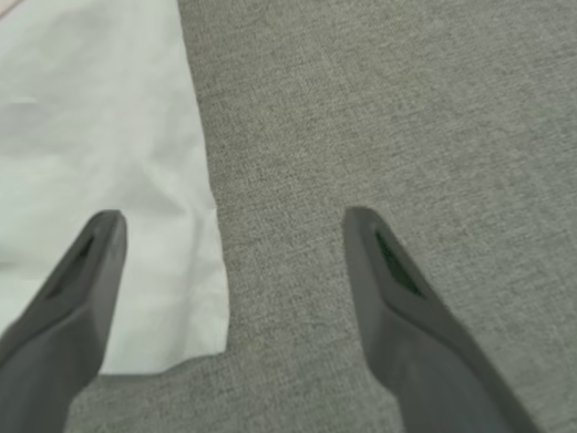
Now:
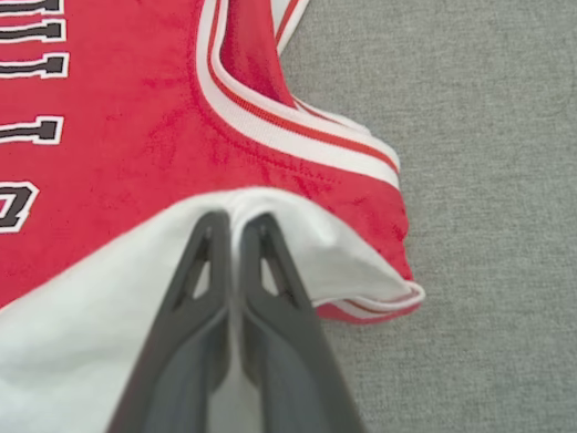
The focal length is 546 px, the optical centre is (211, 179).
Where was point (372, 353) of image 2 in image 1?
hidden
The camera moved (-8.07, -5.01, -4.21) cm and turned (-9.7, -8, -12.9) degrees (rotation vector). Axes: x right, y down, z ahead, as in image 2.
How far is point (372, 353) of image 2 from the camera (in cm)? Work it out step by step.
In image 1: hidden, so can't triangulate
Depth ~ 19.1 cm
